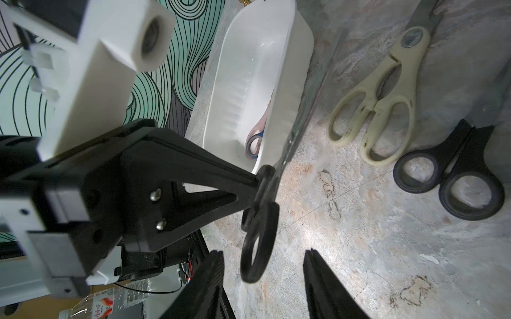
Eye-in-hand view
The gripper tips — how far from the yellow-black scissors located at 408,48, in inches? 8.2 inches
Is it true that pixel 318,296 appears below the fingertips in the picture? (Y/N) Y
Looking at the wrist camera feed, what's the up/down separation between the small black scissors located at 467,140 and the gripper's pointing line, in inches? 1.5 inches up
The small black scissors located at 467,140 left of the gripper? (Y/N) N
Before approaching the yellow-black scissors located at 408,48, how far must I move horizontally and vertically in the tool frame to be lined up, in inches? 5.3 inches right; 3.9 inches up
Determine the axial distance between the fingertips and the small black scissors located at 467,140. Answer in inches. 2.5 inches
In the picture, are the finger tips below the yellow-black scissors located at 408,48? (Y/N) Y
